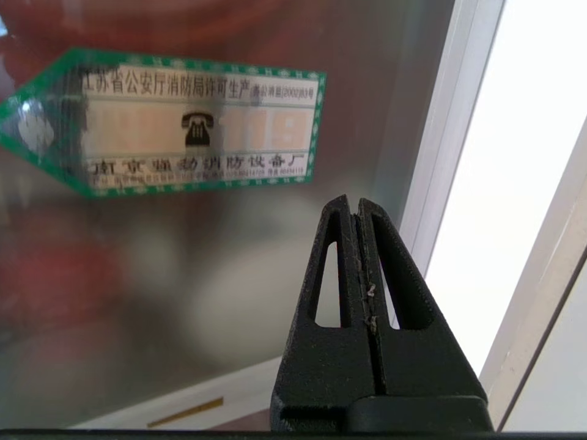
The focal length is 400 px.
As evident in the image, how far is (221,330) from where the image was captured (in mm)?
462

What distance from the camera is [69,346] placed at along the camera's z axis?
0.397 metres

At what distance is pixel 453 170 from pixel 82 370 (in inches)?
17.79

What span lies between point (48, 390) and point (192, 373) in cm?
14.1

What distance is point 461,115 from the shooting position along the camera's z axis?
42.1 centimetres

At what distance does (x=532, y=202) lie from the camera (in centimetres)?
37.8

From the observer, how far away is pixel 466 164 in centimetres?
42.9

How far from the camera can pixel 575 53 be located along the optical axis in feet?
1.051

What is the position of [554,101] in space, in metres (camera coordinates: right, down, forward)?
(0.237, -0.108, 0.341)

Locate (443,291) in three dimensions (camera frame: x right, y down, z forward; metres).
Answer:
(0.195, 0.093, 0.502)

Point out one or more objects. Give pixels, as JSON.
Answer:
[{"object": "green-bordered sticker", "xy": [172, 123]}]

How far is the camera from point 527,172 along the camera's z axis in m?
0.375

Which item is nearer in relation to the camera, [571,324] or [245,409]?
[571,324]

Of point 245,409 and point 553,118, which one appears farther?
point 245,409

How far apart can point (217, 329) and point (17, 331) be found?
187 millimetres

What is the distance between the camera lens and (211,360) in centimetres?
47.3

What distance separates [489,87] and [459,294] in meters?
0.244
